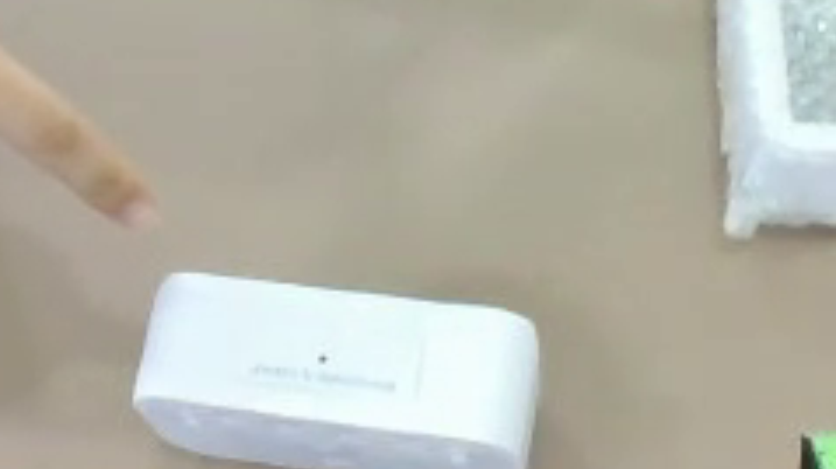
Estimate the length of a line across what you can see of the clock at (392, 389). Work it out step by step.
Real size ~ 13.4 cm
Endpoints: (140, 358), (536, 408)
Size in pixels = sqrt((536 - 140)**2 + (408 - 358)**2) = 399 px
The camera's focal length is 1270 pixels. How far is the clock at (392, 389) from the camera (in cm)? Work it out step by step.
Distance = focal length * real size / size in pixels = 1270 * 13.4 / 399 = 42.7 cm
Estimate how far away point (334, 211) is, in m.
0.53
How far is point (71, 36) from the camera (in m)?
0.59
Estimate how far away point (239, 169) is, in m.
0.54
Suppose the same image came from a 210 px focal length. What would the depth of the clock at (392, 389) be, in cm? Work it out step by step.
Distance = focal length * real size / size in pixels = 210 * 13.4 / 399 = 7.1 cm
